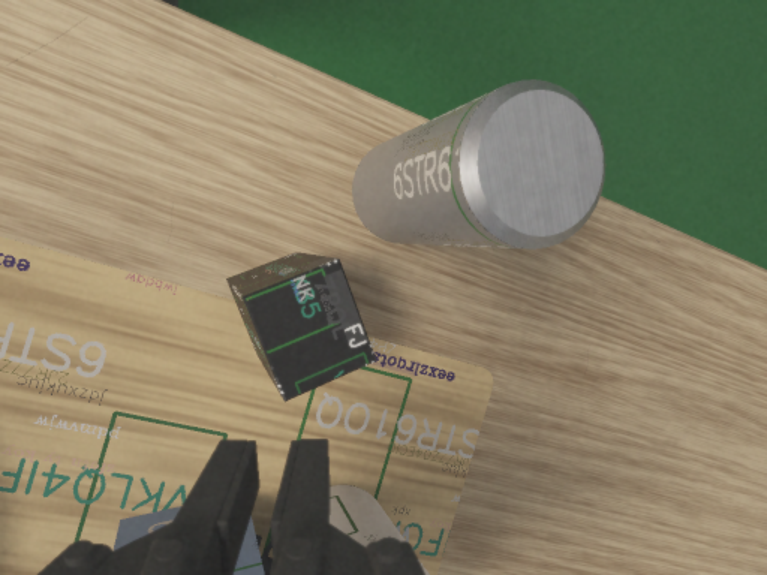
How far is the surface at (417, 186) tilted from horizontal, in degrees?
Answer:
90 degrees.
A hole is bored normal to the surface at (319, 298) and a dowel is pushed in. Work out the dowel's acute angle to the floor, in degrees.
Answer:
90 degrees.
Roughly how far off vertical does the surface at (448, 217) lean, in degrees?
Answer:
0 degrees.
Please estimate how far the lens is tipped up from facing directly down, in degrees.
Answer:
19 degrees.
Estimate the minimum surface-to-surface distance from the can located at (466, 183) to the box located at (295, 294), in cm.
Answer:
3.6 cm.
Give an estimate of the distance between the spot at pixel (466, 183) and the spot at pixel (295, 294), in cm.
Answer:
7.1 cm.
